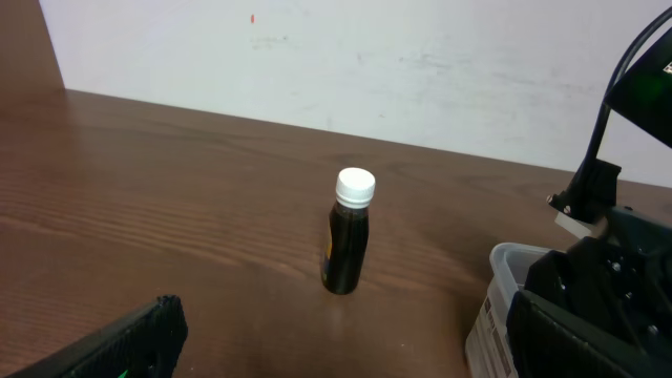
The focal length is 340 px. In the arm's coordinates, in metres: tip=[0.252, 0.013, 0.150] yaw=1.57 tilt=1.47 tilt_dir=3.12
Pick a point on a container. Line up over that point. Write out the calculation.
Container: pixel (515, 256)
Going straight down, the gripper lands: below the image
Gap right in the image ~ 0.132 m
Gap up in the image ~ 0.109 m
Image right, in the arm's axes = (cos(yaw), sin(yaw)) = (cos(1.57), sin(1.57)) = (0.001, 1.000)
Image up, in the arm's axes = (-sin(yaw), cos(yaw)) = (-1.000, 0.001)
Move = gap right * image right + gap up * image up = 0.132 * (0.001, 1.000) + 0.109 * (-1.000, 0.001) = (-0.109, 0.132) m
New position = tip + move = (0.252, 0.013) + (-0.109, 0.132) = (0.143, 0.145) m
Distance to move = sqrt((-0.109)**2 + 0.132**2) = 0.171 m
Lined up before the move (within 0.02 m)? 0.171 >= 0.02, so no
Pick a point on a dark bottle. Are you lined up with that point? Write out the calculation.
Dark bottle: pixel (355, 184)
Going straight down, the gripper lands: below the image
Gap right in the image ~ 0.022 m
Gap up in the image ~ 0.160 m
Image right, in the arm's axes = (cos(yaw), sin(yaw)) = (cos(1.57), sin(1.57)) = (0.001, 1.000)
Image up, in the arm's axes = (-sin(yaw), cos(yaw)) = (-1.000, 0.001)
Move = gap right * image right + gap up * image up = 0.022 * (0.001, 1.000) + 0.160 * (-1.000, 0.001) = (-0.160, 0.022) m
New position = tip + move = (0.252, 0.013) + (-0.160, 0.022) = (0.092, 0.035) m
Distance to move = sqrt((-0.160)**2 + 0.022**2) = 0.162 m
Lined up (within 0.02 m)? 0.162 >= 0.02, so no
